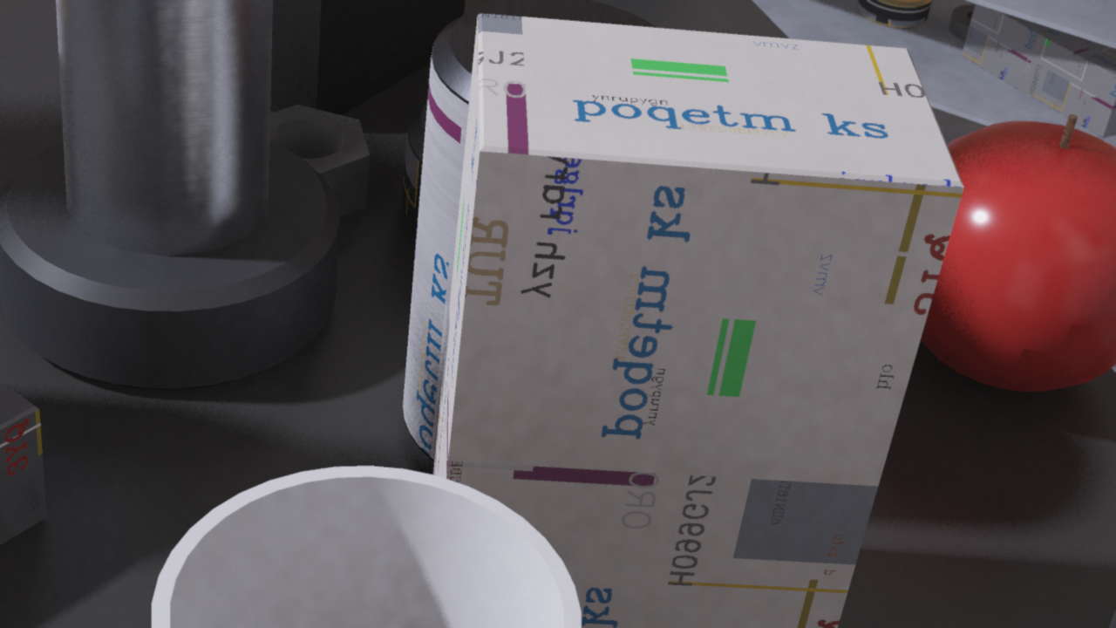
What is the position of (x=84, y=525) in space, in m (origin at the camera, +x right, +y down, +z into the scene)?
(-0.123, 0.055, 0.475)

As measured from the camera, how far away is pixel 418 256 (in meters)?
0.483

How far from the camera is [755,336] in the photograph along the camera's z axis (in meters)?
0.385

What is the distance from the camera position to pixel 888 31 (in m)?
2.135

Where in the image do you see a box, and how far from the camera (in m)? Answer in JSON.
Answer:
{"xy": [690, 308], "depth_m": 0.380}

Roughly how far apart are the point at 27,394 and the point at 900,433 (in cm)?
25.2

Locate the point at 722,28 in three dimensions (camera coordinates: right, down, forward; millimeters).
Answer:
(67, -116, 745)

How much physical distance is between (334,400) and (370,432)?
0.017 meters

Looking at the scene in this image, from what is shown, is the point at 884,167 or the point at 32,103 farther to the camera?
the point at 32,103

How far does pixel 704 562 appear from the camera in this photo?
0.424 metres

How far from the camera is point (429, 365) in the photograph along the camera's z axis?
490 mm

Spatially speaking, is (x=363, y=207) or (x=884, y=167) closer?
(x=884, y=167)

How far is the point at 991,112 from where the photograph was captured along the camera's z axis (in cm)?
200.5

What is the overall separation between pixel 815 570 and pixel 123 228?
0.710ft

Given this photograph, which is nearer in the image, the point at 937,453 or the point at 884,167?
the point at 884,167

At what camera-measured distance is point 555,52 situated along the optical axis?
39.0 cm

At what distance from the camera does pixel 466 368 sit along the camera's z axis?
387 mm

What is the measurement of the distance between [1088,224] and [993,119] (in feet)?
4.986
